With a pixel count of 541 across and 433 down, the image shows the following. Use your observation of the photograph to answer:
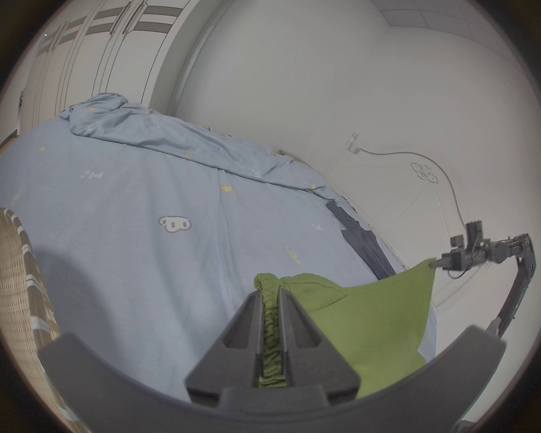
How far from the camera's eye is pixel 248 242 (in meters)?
0.270

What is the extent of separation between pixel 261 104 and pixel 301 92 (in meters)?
0.459

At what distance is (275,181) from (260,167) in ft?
0.275

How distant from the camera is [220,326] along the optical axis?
13.9 centimetres

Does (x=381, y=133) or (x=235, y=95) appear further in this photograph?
(x=235, y=95)

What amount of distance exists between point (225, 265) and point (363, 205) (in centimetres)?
115.5

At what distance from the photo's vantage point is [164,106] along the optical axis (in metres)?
0.807

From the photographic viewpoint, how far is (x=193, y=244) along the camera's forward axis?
8.11 inches

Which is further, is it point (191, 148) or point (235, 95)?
point (235, 95)

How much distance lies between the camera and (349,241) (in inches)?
20.33

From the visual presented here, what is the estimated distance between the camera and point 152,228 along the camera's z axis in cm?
18.4

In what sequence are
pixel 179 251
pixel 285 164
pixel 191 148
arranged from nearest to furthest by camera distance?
pixel 179 251 → pixel 191 148 → pixel 285 164

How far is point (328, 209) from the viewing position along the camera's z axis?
2.337 feet

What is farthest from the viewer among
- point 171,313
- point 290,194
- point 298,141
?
point 298,141

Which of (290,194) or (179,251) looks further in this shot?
(290,194)

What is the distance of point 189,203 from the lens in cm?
26.6

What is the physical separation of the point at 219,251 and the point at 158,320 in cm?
13.1

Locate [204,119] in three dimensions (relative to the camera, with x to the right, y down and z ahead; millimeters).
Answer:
(-612, -909, 1134)

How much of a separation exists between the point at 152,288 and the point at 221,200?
23.2 cm

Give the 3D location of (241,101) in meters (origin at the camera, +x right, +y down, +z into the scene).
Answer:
(-0.272, -1.074, 1.137)

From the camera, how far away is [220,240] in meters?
0.241

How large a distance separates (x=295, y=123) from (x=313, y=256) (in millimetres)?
1582

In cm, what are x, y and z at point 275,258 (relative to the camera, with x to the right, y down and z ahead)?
(1.0, 8.0, 27.3)
